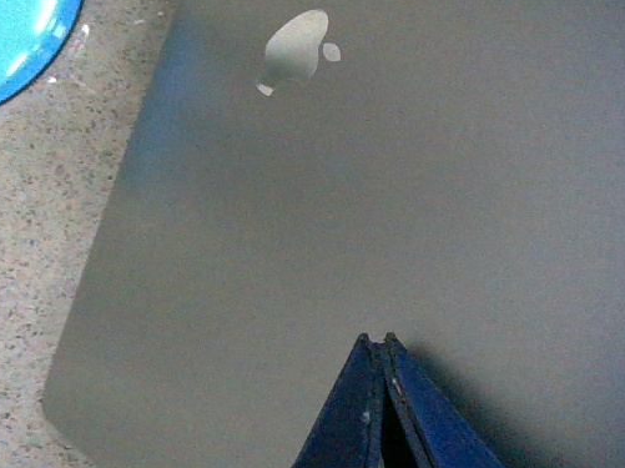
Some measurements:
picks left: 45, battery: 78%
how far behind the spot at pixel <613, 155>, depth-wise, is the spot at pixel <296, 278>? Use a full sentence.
Subtracting the depth of the spot at pixel <613, 155> from that of the spot at pixel <296, 278> gives 35 millimeters.
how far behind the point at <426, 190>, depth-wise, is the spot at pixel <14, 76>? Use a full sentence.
The front-to-back separation from the point at <426, 190> back to the spot at pixel <14, 76> is 156 millimeters.
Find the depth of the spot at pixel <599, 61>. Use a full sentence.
The z-distance from the camera to the spot at pixel <599, 61> is 90 millimeters.
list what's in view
grey panel, pale patches, speckled surface, blue object, dark gripper tip
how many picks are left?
45 picks
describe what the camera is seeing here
A close view of a smooth grey panel with a few pale patches lying on a speckled surface, with a dark gripper tip at the bottom and part of a bright blue object in the top left corner.
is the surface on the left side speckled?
yes, it's speckled
